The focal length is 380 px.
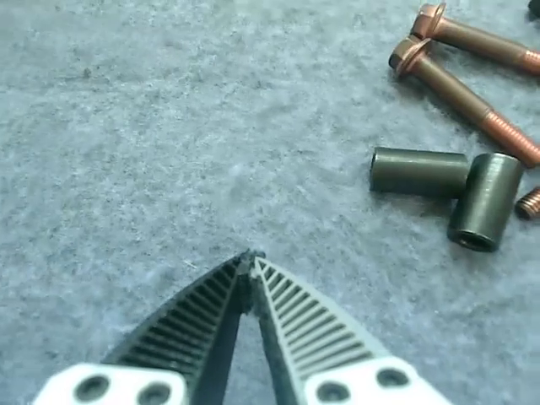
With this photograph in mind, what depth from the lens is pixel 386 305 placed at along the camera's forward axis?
0.146 metres

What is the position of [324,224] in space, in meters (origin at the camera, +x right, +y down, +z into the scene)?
(0.023, 0.009, 0.159)

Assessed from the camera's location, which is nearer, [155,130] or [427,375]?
[427,375]

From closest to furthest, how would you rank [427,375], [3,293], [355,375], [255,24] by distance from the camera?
1. [355,375]
2. [427,375]
3. [3,293]
4. [255,24]

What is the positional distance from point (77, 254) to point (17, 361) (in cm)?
4.9

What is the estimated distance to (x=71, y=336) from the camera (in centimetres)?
15.9

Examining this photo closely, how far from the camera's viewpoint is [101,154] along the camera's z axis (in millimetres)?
184

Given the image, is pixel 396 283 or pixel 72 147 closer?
pixel 396 283

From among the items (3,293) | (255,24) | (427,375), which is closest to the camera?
(427,375)

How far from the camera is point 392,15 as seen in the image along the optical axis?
0.608 ft

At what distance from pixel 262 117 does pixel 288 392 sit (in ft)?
0.413

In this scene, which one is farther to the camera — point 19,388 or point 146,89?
point 146,89

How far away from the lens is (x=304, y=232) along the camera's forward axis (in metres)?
0.159

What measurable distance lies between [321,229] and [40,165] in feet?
0.459

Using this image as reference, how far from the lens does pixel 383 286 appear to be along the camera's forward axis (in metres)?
0.149

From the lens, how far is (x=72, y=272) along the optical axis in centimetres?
16.8

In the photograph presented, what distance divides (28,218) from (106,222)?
0.131 feet

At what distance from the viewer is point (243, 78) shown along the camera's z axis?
18.6cm

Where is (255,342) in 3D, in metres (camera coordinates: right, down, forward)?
(-0.006, 0.055, 0.148)

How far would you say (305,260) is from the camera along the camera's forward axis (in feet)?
0.510

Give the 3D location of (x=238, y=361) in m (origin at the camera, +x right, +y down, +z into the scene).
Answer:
(-0.012, 0.062, 0.147)

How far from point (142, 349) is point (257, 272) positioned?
4.3 centimetres

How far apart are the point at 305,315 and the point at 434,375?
0.071 metres
